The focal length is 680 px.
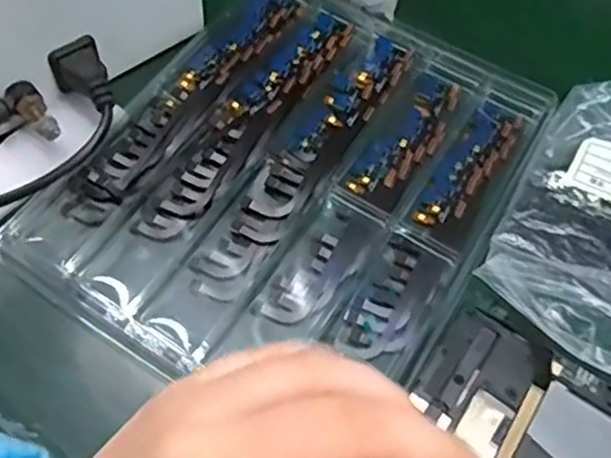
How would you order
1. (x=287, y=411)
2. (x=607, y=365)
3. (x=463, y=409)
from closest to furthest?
(x=287, y=411) < (x=463, y=409) < (x=607, y=365)

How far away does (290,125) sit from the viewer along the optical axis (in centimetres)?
40.4

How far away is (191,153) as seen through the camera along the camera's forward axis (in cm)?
38.6

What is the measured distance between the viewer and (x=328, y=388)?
0.547 feet

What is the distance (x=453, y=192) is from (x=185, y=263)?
0.524 feet

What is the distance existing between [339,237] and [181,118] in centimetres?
12.2

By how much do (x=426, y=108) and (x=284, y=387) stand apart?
296 millimetres

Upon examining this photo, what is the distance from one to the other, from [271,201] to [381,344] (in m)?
0.099

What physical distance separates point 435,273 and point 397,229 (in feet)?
0.106

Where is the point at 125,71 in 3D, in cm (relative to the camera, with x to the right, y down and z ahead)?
(-11.5, -10.1, 42.5)

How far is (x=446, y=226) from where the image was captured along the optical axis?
38.3 cm

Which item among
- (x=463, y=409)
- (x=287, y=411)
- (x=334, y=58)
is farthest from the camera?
(x=334, y=58)

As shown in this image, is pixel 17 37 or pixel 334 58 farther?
pixel 334 58

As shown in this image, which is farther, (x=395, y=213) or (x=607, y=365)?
(x=395, y=213)

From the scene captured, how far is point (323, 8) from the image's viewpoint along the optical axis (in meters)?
0.460

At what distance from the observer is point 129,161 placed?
0.385 m

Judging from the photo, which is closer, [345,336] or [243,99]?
[345,336]

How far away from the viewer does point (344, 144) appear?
401mm

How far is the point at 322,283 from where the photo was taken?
36.0 centimetres

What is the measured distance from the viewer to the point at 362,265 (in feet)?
1.201

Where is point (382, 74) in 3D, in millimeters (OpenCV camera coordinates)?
(49, -99, 431)

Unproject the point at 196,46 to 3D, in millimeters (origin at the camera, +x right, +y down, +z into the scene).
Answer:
(-71, -118, 432)

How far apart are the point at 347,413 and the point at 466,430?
6.47 inches
